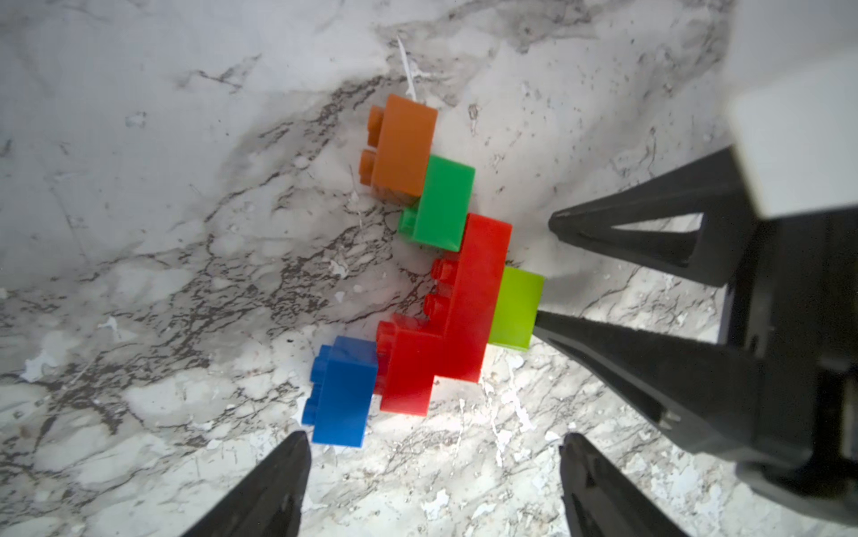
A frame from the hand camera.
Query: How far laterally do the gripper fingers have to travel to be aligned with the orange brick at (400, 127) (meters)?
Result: Roughly 0.012 m to the left for the orange brick at (400, 127).
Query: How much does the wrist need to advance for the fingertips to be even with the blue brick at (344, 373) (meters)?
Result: About 0.022 m along the axis.
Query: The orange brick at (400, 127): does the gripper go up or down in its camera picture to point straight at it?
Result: Camera frame says up.
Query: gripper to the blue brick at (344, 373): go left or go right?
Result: From what I can see, left.
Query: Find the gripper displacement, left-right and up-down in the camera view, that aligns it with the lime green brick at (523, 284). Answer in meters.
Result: Shift it 0.038 m to the right and 0.027 m up.
